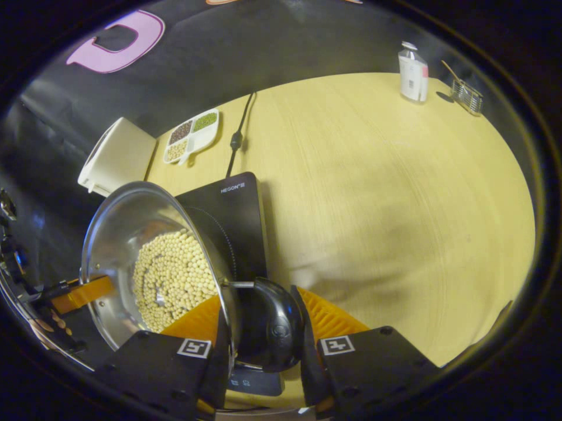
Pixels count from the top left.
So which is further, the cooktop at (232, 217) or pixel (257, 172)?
pixel (257, 172)
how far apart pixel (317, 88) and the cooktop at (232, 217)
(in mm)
394mm
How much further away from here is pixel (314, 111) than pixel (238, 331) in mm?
224mm
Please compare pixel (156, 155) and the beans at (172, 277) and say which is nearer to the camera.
the beans at (172, 277)
